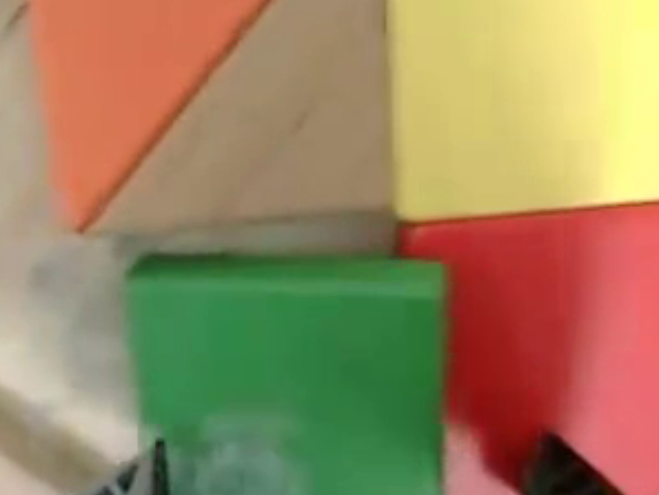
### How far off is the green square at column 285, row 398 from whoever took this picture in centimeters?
11.6 cm

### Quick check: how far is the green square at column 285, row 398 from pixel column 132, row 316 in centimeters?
2.0 cm

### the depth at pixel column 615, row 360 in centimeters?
12.3 cm

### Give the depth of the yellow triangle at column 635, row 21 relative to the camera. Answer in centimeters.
11.2 cm

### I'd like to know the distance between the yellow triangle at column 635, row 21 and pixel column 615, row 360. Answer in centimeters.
3.9 cm

